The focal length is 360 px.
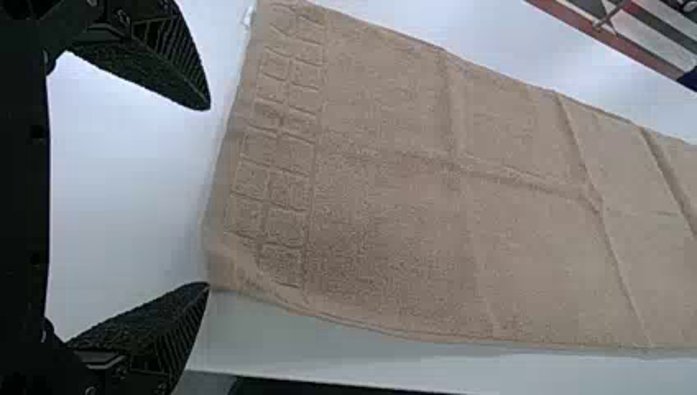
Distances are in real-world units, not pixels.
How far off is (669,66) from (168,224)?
4.807 meters

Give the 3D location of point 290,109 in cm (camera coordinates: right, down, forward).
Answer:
(-4.9, -7.2, 29.7)

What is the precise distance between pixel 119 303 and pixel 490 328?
26.0 cm

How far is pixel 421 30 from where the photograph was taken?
1.409ft

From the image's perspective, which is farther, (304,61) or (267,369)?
(304,61)

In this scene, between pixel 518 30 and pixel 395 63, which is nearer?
pixel 395 63

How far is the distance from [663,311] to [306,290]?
0.401 m

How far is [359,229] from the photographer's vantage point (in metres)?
0.274

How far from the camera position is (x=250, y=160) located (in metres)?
0.261

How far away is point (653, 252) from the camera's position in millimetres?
424

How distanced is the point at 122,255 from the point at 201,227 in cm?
4.6

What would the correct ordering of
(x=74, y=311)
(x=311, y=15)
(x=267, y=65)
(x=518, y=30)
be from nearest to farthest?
(x=74, y=311), (x=267, y=65), (x=311, y=15), (x=518, y=30)

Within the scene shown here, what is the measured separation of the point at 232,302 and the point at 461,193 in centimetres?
22.2

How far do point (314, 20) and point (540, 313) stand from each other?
34.9 cm

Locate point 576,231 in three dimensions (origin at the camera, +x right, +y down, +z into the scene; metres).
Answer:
(0.244, 0.038, 0.380)

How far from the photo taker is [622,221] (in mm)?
426

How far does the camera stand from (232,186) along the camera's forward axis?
0.810 feet

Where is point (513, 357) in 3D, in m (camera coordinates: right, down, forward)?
(0.131, 0.129, 0.280)

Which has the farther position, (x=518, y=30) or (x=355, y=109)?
(x=518, y=30)

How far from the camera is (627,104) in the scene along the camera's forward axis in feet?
1.917

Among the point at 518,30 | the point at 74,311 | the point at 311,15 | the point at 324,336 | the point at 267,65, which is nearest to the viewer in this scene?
the point at 74,311

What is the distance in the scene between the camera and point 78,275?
0.191m

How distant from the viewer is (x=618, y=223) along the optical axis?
0.421 meters
